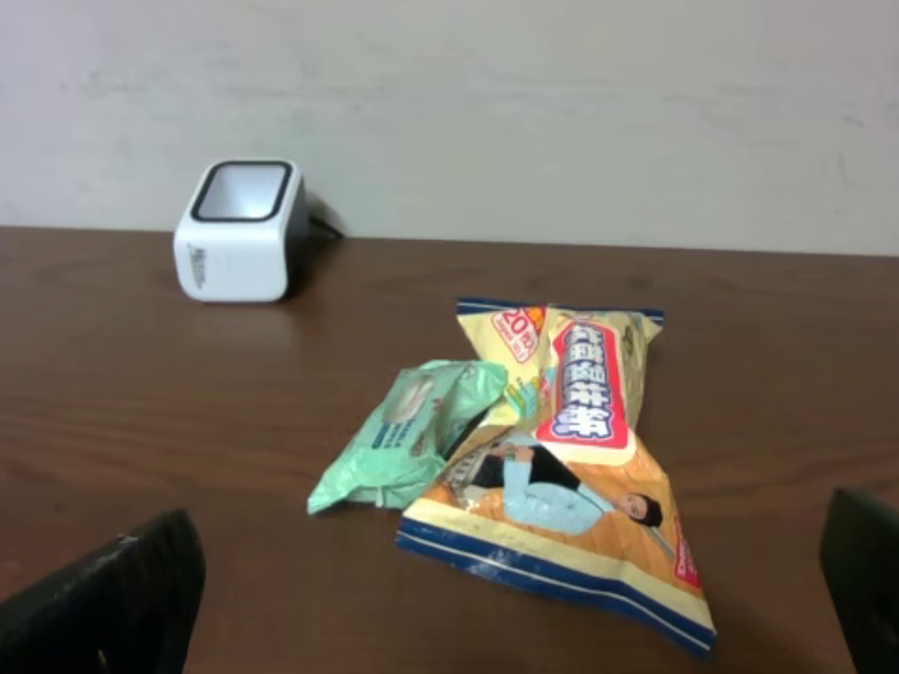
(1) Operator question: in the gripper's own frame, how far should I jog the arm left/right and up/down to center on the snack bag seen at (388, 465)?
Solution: left by 55 mm, down by 112 mm
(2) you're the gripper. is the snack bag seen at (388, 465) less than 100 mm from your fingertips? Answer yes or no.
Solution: no
